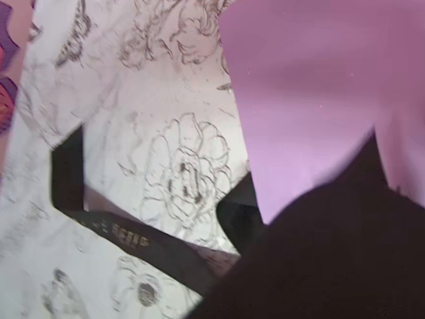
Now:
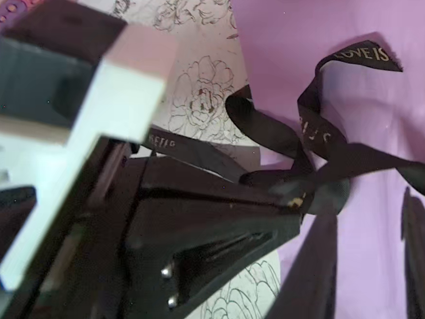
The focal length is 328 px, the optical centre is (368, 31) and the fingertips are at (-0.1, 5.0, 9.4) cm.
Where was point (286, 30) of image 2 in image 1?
[310, 93]
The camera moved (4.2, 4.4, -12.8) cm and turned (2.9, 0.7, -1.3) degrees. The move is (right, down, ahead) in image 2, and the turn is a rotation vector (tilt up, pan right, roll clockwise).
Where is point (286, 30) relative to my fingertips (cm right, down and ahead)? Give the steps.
Match in image 1: (310, 93)
Lens distortion: small
Without the rotation = (310, 93) rotated by (-2.9, -0.7, 1.3) degrees = (304, 109)
Parallax in y = 109 - 30 = 79 px
Pixels from centre = 109 - 31 = 78 px
Depth = (focal length * move down - pixels from centre * move ahead) / parallax = (328 * 4.4 - 78 * (-12.8)) / 79 = (1443.2 - (-998.4)) / 79 = 2441.6 / 79 = 30.9 cm
Right of the camera = (x - centre x) * depth / focal length = (286 - 368) * 30.9 / 328 = -7.7 cm
Down from the camera = (y - centre y) * depth / focal length = (30 - 31) * 30.9 / 328 = -0.1 cm
From the fingertips = (right, down, depth) - fingertips = (-7.7, -0.1, 30.9) - (-0.1, 5.0, 9.4) = (-7.6, -5.1, 21.5) cm
Is that point where the fingertips would close? no
